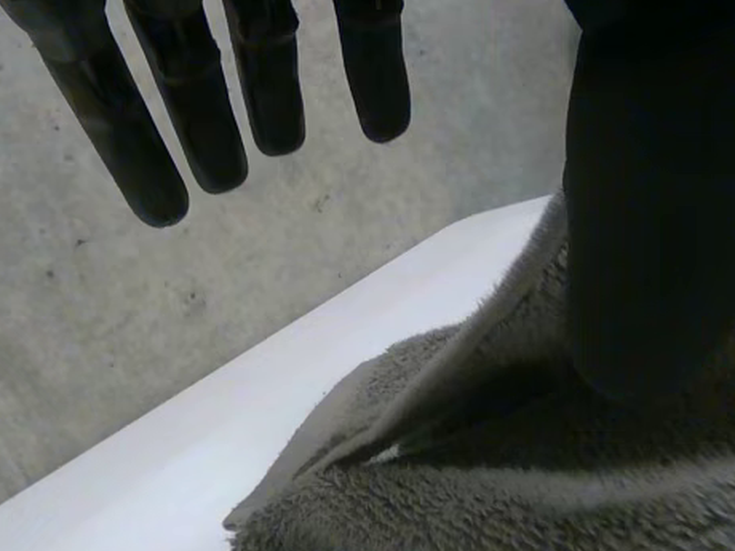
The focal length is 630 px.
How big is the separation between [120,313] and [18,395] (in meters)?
0.111

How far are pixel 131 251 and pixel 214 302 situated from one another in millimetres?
99

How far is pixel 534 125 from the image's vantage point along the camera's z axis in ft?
3.684

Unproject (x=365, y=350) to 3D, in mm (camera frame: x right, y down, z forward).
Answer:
(-2, 59, 492)

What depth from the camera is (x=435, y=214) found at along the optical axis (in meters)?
0.910

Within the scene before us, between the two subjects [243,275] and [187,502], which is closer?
[187,502]

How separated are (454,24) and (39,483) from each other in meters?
0.856

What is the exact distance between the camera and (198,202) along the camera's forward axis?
65.7 centimetres

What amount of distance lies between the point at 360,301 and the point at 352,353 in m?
0.184

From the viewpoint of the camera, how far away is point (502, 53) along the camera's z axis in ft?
3.559

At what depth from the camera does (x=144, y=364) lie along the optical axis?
596mm

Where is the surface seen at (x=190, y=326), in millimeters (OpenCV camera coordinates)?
(-178, 52, 632)

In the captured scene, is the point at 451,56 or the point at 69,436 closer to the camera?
the point at 69,436

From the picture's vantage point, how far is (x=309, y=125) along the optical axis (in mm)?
772

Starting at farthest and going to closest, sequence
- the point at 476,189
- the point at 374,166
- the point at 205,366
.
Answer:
the point at 476,189
the point at 374,166
the point at 205,366

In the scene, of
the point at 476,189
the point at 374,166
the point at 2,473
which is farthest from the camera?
the point at 476,189

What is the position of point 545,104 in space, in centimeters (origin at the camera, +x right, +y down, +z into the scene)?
(32.9, -31.5, 116.3)

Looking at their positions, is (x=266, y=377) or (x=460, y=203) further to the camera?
(x=460, y=203)

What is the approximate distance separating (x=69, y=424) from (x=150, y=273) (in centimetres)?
15.7

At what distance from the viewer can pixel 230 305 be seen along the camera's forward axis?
2.186ft

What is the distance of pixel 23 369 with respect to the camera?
1.724ft

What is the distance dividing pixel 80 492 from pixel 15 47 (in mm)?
390

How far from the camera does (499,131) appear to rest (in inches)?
41.20
